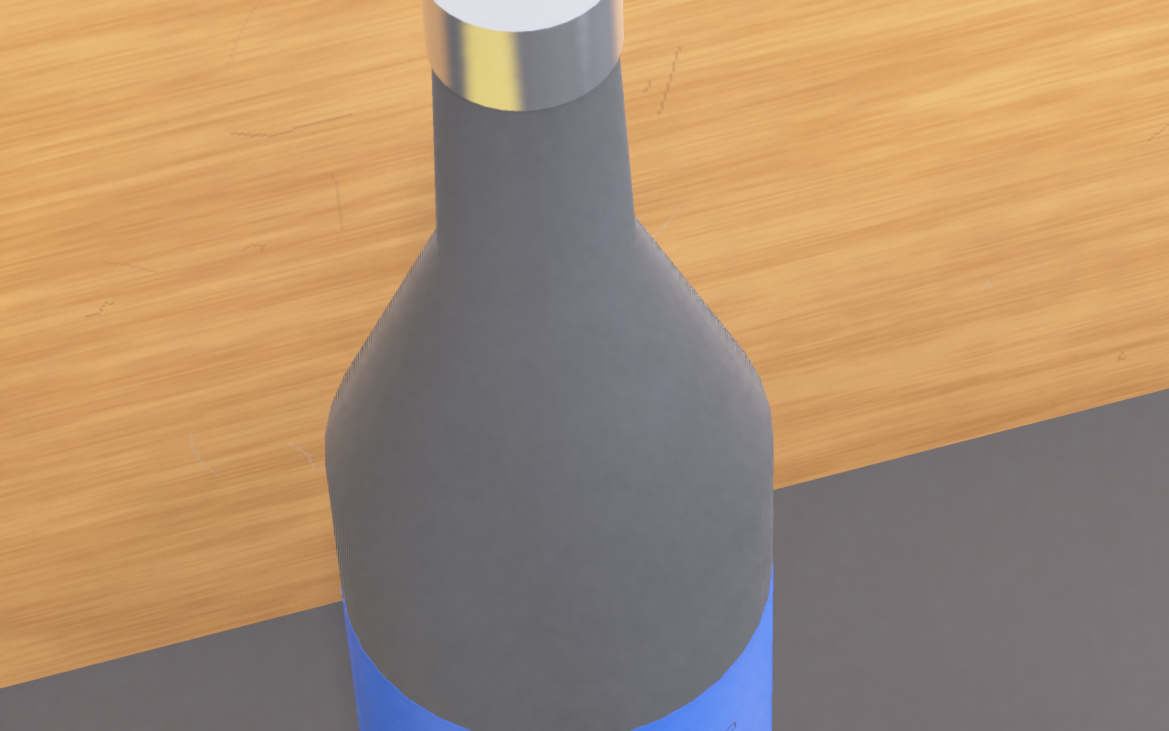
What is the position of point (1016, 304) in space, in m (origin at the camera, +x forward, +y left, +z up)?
(0.887, -0.094, 0.013)

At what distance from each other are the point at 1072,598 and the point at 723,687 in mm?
206

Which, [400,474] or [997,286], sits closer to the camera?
[400,474]

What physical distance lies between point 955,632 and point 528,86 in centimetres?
31.8

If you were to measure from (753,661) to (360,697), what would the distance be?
0.07 meters

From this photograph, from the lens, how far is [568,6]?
0.59 meters

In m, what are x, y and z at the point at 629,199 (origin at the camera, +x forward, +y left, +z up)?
(0.636, -0.007, 0.026)

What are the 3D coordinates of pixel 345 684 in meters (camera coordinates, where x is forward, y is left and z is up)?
(0.883, 0.052, -0.069)

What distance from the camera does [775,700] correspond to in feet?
2.88

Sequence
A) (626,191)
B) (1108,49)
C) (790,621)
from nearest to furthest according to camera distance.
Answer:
(626,191) < (1108,49) < (790,621)

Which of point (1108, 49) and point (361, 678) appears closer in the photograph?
point (361, 678)

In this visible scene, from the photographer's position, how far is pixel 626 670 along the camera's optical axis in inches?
26.76

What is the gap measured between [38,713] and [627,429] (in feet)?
0.88

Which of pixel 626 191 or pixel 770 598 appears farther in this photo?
pixel 770 598

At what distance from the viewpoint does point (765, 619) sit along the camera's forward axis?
71.3 cm

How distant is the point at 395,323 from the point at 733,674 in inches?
3.65

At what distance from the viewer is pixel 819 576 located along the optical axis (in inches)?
35.34

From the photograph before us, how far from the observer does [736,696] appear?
71.1cm

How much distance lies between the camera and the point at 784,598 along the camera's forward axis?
894 mm

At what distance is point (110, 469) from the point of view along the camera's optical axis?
2.755 ft

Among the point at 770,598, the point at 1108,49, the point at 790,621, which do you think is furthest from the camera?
the point at 790,621

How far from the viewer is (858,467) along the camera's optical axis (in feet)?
3.00

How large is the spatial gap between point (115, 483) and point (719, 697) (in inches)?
7.38
